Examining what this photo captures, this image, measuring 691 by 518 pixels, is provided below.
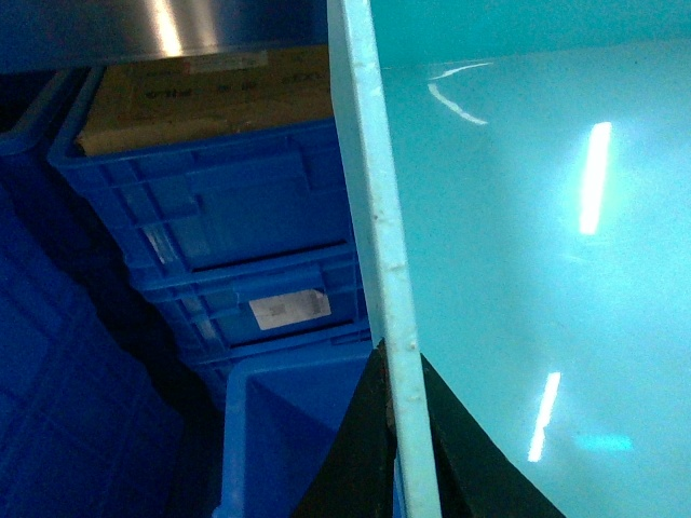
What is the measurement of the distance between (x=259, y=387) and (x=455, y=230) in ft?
0.949

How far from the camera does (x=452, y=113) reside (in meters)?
0.175

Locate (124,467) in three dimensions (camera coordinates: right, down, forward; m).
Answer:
(-0.272, 0.235, 0.514)

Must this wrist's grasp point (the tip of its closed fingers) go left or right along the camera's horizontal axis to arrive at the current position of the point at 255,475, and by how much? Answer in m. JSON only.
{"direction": "left", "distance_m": 0.087}

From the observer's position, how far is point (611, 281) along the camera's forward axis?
0.569ft

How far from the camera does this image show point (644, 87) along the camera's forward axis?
0.185 metres

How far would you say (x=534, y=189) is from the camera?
174mm

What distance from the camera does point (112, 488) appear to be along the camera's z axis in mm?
488

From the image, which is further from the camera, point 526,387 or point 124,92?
point 124,92

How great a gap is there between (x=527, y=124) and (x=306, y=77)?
36.7 centimetres

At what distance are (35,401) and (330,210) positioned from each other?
12.80 inches

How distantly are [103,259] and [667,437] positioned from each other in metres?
0.524

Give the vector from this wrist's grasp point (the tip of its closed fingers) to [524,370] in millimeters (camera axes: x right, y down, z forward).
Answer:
(54, 15, 62)

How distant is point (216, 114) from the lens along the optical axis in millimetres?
426

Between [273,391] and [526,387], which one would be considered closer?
[526,387]

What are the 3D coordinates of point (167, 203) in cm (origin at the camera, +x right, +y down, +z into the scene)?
(-17.4, -6.2, 40.6)

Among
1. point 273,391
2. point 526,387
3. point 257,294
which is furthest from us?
point 257,294

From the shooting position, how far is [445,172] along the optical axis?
0.171 metres

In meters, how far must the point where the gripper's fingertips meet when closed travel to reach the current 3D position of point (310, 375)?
0.311

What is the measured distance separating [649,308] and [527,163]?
0.248ft

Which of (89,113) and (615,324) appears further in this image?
(89,113)

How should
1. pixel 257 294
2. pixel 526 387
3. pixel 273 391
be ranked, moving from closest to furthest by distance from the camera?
pixel 526 387, pixel 273 391, pixel 257 294

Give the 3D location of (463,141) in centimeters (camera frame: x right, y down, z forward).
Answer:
(4.3, -5.1, 17.3)

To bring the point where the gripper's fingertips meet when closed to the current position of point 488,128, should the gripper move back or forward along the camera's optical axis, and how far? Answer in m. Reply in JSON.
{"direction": "forward", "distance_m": 0.075}

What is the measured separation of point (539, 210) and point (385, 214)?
0.426 ft

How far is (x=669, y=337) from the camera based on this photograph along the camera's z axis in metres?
0.172

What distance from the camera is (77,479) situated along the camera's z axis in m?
0.435
